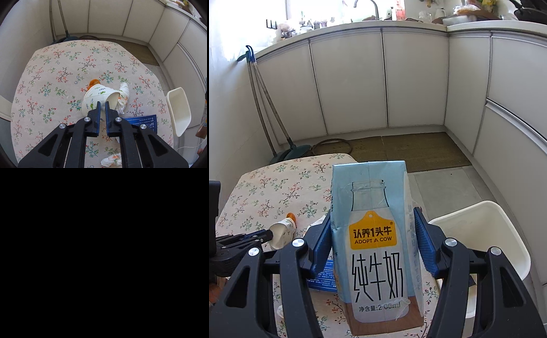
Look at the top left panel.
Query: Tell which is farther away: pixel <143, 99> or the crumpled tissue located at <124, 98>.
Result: pixel <143, 99>
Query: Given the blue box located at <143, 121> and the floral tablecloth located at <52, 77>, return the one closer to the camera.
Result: The blue box is closer to the camera.
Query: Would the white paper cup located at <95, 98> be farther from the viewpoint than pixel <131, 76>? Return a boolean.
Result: False
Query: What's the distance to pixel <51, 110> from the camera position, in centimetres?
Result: I'd say 17.6 centimetres.
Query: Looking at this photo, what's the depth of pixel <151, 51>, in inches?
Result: It's 34.3 inches away.
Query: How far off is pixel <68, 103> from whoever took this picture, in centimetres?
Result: Roughly 19.5 centimetres from the viewpoint.
